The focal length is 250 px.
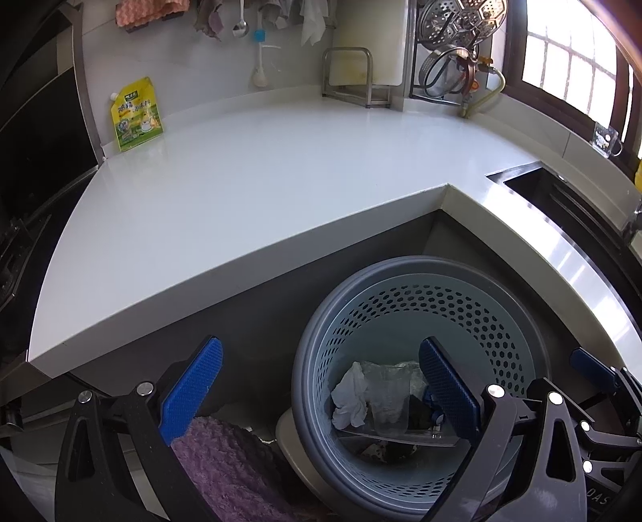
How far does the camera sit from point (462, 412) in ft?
0.21

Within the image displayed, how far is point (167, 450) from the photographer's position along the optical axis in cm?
4.0

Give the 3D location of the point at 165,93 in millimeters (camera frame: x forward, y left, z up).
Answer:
(411, 395, 444)

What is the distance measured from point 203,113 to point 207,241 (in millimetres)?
554

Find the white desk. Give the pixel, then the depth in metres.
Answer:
[281, 181], 0.236 metres

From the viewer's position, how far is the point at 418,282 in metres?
0.29

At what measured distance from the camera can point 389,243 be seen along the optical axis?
28.7 cm

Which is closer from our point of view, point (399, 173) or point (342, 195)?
point (342, 195)

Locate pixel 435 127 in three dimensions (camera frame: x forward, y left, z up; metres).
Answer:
(0.439, -0.255, 0.314)

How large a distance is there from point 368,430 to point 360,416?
0.100ft

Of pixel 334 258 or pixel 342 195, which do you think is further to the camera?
pixel 334 258

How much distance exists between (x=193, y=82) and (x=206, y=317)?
61.8 centimetres

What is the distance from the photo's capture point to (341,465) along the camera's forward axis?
0.13m

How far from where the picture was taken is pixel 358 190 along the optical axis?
224 mm

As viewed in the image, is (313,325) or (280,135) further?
(280,135)

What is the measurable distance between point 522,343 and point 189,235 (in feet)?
1.14

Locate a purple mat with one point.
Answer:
[225,470]

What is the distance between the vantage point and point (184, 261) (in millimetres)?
162

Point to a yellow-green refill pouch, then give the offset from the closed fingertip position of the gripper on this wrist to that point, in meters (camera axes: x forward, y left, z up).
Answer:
(137, 117), offset (0.261, 0.454, 0.409)

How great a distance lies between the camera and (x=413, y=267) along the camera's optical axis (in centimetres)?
27.2
